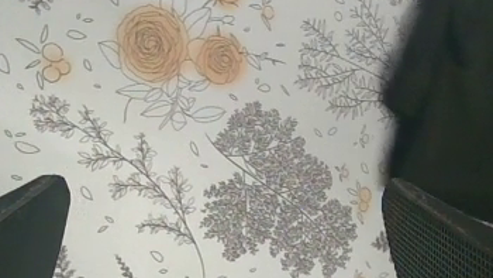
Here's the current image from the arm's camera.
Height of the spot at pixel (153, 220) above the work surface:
0.0 cm
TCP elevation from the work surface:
13.3 cm
